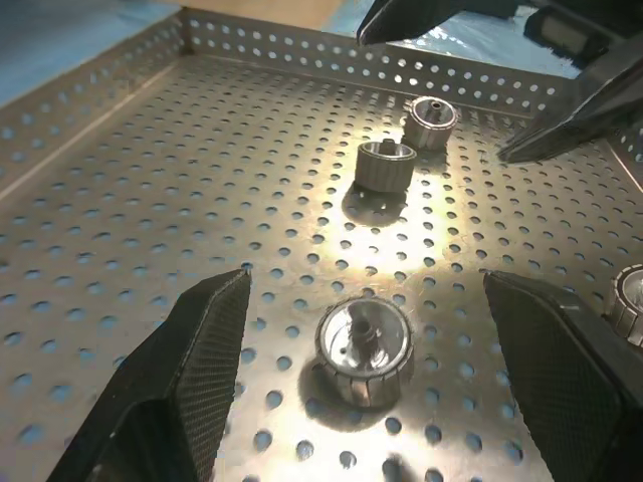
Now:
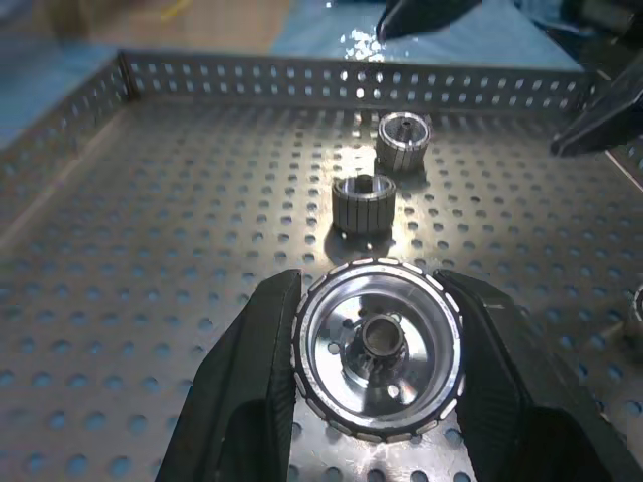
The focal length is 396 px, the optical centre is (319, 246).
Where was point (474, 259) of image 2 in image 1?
[477, 231]
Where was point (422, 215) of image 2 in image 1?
[437, 188]
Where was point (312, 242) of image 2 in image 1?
[333, 193]
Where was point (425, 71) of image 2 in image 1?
[462, 68]
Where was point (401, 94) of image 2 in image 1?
[436, 86]
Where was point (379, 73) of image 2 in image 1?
[418, 62]
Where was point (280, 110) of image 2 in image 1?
[322, 83]
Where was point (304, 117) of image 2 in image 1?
[343, 92]
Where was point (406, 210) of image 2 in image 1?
[423, 182]
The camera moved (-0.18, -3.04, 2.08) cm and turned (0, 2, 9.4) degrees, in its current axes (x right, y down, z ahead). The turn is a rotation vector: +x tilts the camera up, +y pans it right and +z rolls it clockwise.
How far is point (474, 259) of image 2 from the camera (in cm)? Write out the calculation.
Match in image 1: (477, 231)
Lens distortion: small
Corrected for the turn = (477, 231) rotated by (0, -2, -9.4) degrees = (457, 207)
Parallax in y = 207 - 259 = -52 px
Pixels from centre = 207 - 246 = -39 px
Depth = (focal length * move down - pixels from centre * move ahead) / parallax = (396 * (-3.04) - (-39) * 2.08) / (-52) = (-1203.84 - (-81.12)) / (-52) = -1122.72 / (-52) = 21.6 cm
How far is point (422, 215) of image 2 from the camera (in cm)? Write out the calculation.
Match in image 1: (437, 188)
Lens distortion: small
Corrected for the turn = (437, 188) rotated by (0, -2, -9.4) degrees = (411, 171)
Parallax in y = 171 - 215 = -44 px
Pixels from centre = 171 - 246 = -75 px
Depth = (focal length * move down - pixels from centre * move ahead) / parallax = (396 * (-3.04) - (-75) * 2.08) / (-44) = (-1203.84 - (-156)) / (-44) = -1047.84 / (-44) = 23.8 cm
